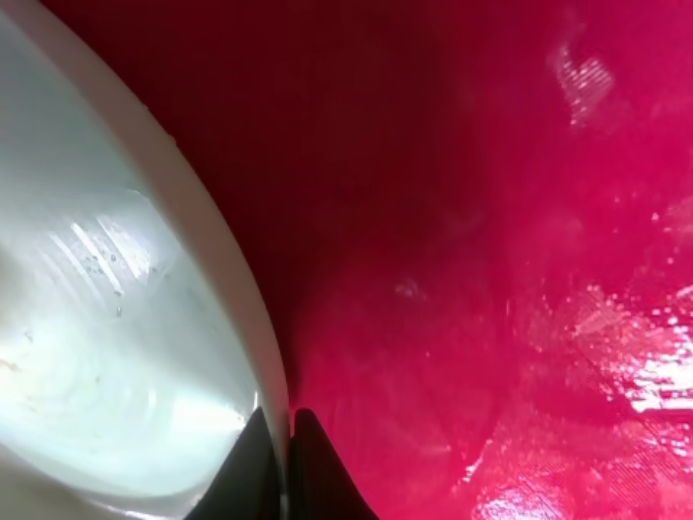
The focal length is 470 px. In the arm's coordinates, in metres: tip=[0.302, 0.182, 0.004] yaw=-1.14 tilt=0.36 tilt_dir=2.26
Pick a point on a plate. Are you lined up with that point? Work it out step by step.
Plate: at (42, 289)
Where the gripper would land: (301, 389)
Gap right in the picture ≈ -0.068 m
Gap up in the picture ≈ 0.012 m
Picture right, in the arm's axes = (cos(yaw), sin(yaw)) = (cos(-1.14), sin(-1.14)) = (0.418, -0.909)
Picture up, in the arm's axes = (-sin(yaw), cos(yaw)) = (0.909, 0.418)
Move = gap right × picture right + gap up × picture up = -0.068 × (0.418, -0.909) + 0.012 × (0.909, 0.418) = (-0.018, 0.067) m
Goal = tip + move = (0.302, 0.182) + (-0.018, 0.067) = (0.284, 0.249) m
Length of the move = √((-0.018)² + 0.067²) = 0.069 m
Lined up (within 0.02 m)? 0.069 ≥ 0.02, so no
